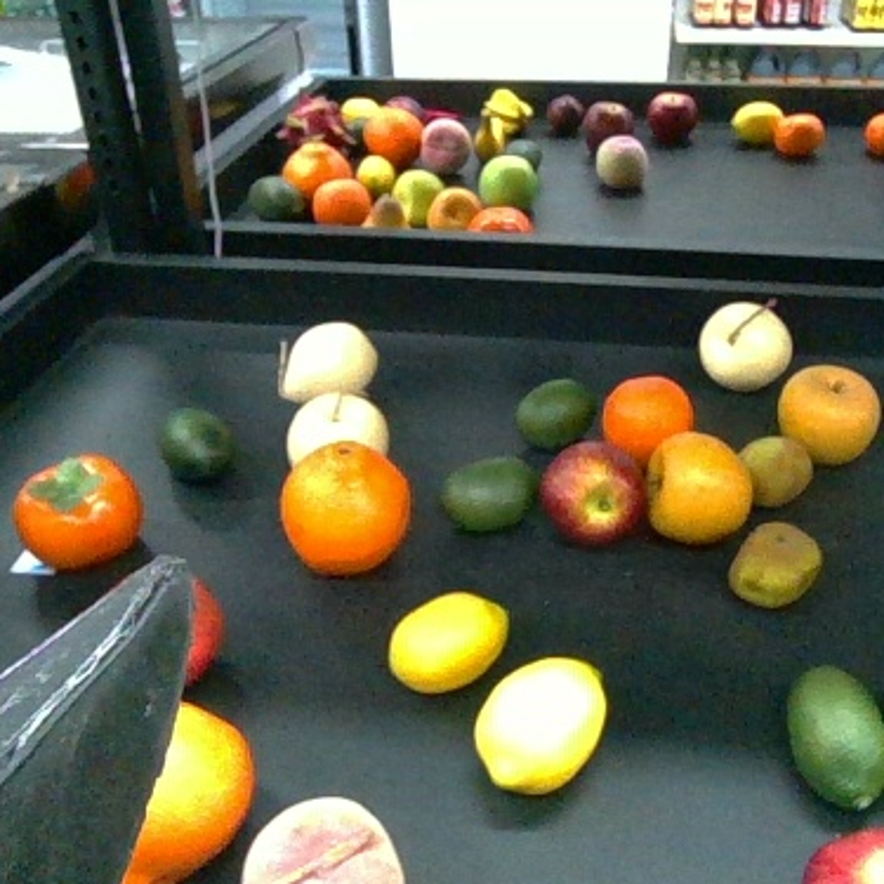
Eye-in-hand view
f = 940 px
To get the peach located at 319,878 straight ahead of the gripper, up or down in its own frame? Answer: Down.
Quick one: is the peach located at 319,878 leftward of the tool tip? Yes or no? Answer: yes
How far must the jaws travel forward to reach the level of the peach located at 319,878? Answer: Approximately 18.8 cm.
